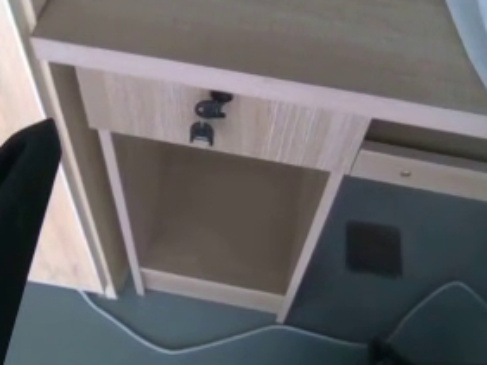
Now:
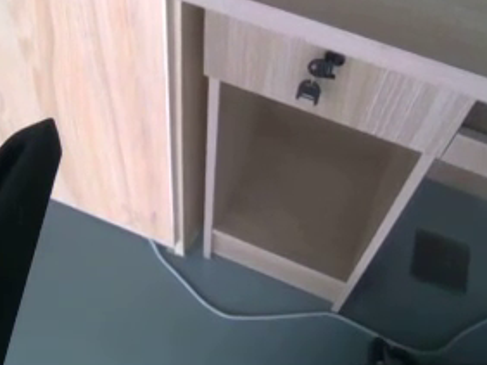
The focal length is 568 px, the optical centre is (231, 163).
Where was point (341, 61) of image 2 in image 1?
[228, 98]
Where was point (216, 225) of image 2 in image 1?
[143, 264]
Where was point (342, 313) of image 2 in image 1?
[288, 323]
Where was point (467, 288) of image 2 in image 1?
[403, 270]
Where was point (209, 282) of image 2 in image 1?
[148, 320]
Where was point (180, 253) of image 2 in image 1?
[112, 296]
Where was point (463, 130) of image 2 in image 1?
[367, 145]
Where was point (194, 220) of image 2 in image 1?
[118, 263]
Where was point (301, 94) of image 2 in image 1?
[194, 136]
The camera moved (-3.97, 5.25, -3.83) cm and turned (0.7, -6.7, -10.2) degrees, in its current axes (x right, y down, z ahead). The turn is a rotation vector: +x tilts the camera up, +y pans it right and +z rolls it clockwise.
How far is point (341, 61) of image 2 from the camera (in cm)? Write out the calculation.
In image 1: (228, 98)
Lens distortion: small
Without the rotation = (228, 98) rotated by (-0.7, 6.7, 10.2) degrees = (305, 111)
Shift in y = 111 - 61 = 50 px
Pixels from centre = 111 - 163 = -52 px
Depth = (focal length · move down - pixels from centre · move ahead) / shift = (568 · 5.25 - (-52) · (-3.83)) / 50 = (2982 - 199.16) / 50 = 2782.84 / 50 = 55.7 cm
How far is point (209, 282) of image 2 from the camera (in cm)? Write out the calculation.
In image 1: (148, 320)
Lens distortion: small
Without the rotation = (148, 320) rotated by (-0.7, 6.7, 10.2) degrees = (188, 314)
Shift in y = 314 - 282 = 32 px
Pixels from centre = 314 - 163 = 151 px
Depth = (focal length · move down - pixels from centre · move ahead) / shift = (568 · 5.25 - 151 · (-3.83)) / 32 = (2982 - (-578.33)) / 32 = 3560.33 / 32 = 111.3 cm
